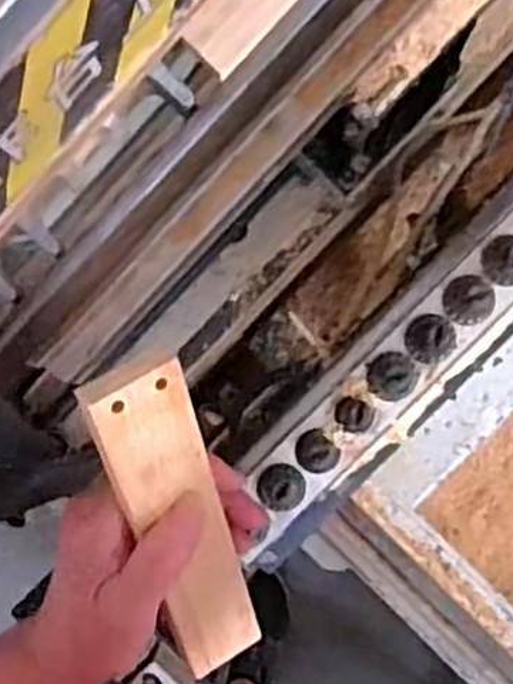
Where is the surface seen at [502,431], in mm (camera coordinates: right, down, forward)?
(354, 134, 1354)

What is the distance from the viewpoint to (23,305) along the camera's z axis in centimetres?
46.7

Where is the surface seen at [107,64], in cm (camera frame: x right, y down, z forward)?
(-5.7, -10.2, 36.3)

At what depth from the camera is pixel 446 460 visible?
1301 mm

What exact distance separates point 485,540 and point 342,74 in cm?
89.9

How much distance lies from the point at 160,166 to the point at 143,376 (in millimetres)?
151

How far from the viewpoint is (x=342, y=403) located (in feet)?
1.887

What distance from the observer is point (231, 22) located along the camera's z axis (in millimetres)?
458

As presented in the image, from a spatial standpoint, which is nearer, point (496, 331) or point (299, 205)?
point (496, 331)

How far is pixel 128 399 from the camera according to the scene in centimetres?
36.1

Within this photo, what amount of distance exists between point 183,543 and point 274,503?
181mm

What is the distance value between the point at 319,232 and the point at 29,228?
0.490 m

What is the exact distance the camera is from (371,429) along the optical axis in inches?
22.47

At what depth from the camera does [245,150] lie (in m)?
0.594

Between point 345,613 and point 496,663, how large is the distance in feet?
1.040

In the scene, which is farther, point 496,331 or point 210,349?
point 210,349

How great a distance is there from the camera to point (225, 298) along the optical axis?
89.7 cm

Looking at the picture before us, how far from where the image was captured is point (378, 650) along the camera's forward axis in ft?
4.359

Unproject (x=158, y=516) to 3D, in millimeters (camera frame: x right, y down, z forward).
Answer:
(-43, 77, 393)

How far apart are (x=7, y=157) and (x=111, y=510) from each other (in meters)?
0.154
